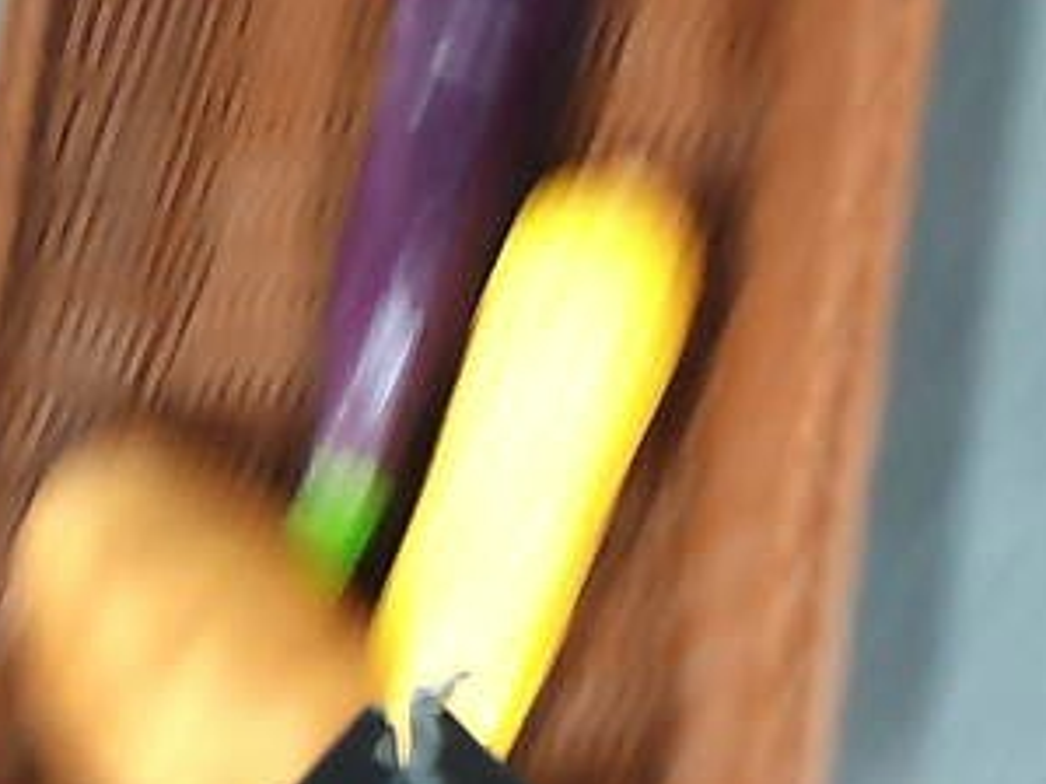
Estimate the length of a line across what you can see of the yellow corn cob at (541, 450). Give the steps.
Physical span ≈ 3.9 cm
Edge pixels: (445, 410), (623, 484)
Apparent span = √((623 − 445)² + (484 − 410)²) = 193 px
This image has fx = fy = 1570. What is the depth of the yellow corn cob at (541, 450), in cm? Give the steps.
Distance from the camera = focal length × physical span / apparent span = 1570 × 3.9 / 193 = 31.7 cm
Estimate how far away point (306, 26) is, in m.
0.381
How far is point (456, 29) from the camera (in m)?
0.322
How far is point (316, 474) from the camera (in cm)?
33.7
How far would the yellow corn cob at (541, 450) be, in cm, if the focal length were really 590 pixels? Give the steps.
Distance from the camera = focal length × physical span / apparent span = 590 × 3.9 / 193 = 11.9 cm
